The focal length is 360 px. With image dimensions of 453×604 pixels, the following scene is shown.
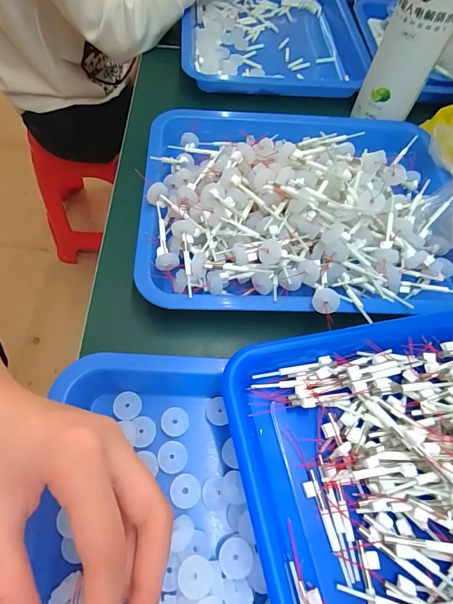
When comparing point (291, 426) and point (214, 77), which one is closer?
point (291, 426)

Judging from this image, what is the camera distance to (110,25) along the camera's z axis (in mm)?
482

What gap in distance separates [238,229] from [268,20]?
0.493 m

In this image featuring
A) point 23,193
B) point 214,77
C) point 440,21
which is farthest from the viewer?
point 23,193

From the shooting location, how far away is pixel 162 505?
0.165 m

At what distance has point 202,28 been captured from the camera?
55.6cm

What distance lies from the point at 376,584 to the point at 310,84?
52.2cm

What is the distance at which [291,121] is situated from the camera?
1.424 ft

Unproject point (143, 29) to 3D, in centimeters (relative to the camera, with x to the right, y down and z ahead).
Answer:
(-12.2, -39.7, 51.4)

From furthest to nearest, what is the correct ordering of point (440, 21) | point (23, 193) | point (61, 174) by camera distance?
point (23, 193) > point (61, 174) > point (440, 21)

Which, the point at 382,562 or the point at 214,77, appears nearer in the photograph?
the point at 382,562

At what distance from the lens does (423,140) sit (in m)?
0.422

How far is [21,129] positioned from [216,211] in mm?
1658

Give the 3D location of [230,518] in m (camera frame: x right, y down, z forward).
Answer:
(0.002, 0.149, 0.255)

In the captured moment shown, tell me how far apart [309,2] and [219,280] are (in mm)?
622

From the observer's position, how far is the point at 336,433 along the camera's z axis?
0.249 metres

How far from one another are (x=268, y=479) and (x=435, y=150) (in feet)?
1.270

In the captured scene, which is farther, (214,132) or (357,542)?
(214,132)

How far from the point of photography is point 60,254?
117.0 cm

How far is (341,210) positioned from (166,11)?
0.437 m

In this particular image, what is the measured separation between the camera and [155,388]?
11.22 inches

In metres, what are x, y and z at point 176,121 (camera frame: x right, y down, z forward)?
(-0.060, -0.213, 0.421)

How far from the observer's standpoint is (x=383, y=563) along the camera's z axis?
8.70 inches
